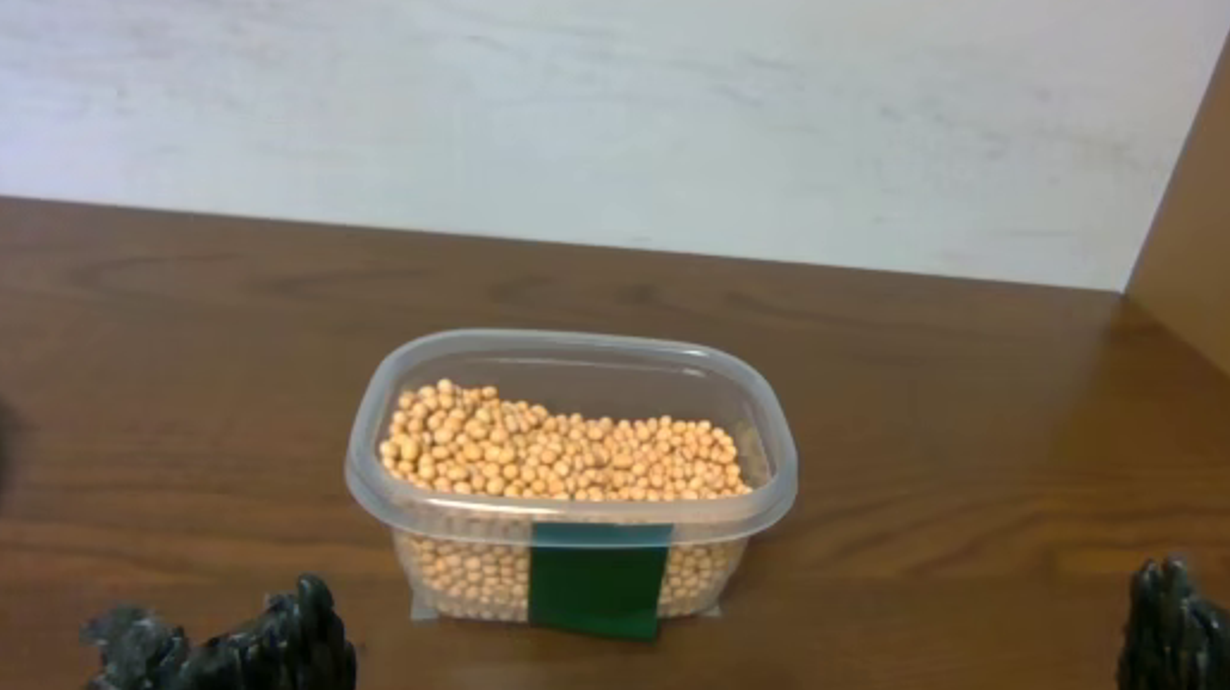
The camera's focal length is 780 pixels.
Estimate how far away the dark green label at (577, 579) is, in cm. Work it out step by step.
Physical size ≈ 4.5 cm
Edges: (530, 578), (659, 582)
Size in pixels = √((659 − 530)² + (582 − 578)²) = 129 px
Depth = focal length × physical size ÷ size in pixels = 780 × 4.5 ÷ 129 = 27.2 cm
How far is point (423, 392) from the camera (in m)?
0.304
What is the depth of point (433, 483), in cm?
27.2
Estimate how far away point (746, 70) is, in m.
0.557
